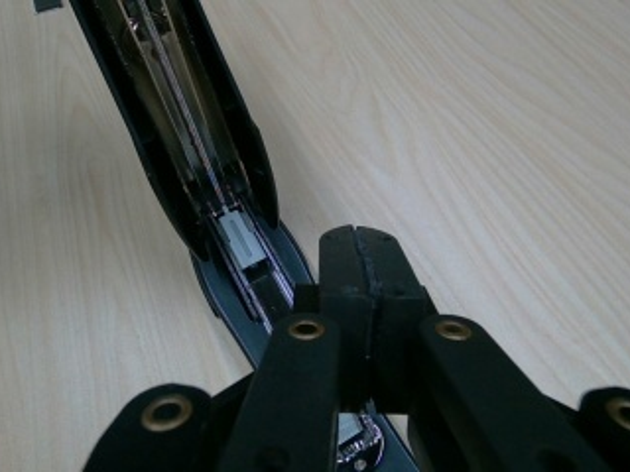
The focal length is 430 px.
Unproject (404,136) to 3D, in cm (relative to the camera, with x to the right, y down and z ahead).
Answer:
(5.7, -6.3, 27.3)

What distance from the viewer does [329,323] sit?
0.243 feet

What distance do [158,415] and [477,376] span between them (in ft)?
0.147

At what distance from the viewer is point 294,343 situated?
69 mm

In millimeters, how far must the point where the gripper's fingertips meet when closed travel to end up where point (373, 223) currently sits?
134

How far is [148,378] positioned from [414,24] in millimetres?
303

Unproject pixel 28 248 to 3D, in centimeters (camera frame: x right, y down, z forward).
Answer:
(-16.3, 0.7, 24.3)

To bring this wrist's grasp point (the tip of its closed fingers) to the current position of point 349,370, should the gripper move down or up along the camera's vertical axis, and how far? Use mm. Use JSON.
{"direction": "down", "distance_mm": 19}

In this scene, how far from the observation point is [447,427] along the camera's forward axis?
6.5 centimetres

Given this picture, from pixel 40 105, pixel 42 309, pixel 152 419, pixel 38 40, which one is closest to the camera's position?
pixel 152 419

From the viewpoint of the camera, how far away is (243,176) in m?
0.194

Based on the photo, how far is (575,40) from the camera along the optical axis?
0.312 meters

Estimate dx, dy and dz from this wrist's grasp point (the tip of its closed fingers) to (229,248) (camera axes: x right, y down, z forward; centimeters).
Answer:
(-4.7, -0.1, 8.0)

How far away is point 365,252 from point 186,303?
15.2cm

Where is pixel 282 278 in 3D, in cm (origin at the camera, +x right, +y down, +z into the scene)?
(-1.5, 1.9, 19.5)

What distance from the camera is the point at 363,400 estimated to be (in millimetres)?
83

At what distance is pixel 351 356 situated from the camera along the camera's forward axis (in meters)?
0.081

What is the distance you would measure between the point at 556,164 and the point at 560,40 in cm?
11.9

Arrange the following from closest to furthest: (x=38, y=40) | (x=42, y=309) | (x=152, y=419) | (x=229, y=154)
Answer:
(x=152, y=419)
(x=229, y=154)
(x=42, y=309)
(x=38, y=40)

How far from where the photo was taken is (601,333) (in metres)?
0.210

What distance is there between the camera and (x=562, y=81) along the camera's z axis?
0.292 m

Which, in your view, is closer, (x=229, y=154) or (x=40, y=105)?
(x=229, y=154)

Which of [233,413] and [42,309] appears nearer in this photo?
[233,413]

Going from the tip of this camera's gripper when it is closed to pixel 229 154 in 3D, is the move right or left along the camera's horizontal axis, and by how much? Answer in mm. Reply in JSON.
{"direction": "left", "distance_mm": 46}

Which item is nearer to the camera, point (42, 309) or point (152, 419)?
point (152, 419)

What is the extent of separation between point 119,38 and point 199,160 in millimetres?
53

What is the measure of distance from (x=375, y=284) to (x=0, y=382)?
0.706 ft
